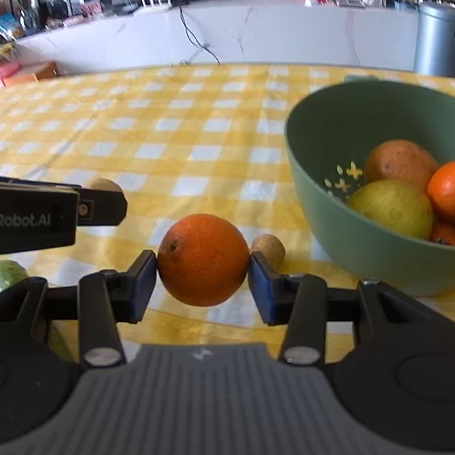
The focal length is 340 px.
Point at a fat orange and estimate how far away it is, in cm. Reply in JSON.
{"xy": [203, 260], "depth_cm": 12.7}
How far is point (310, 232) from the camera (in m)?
0.251
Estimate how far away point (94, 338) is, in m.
0.063
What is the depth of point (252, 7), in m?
1.511
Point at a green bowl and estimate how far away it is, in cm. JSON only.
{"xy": [380, 249], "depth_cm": 15.1}
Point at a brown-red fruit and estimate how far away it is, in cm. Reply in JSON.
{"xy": [400, 160], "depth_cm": 21.7}
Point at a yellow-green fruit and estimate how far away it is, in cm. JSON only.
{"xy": [392, 206], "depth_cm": 17.6}
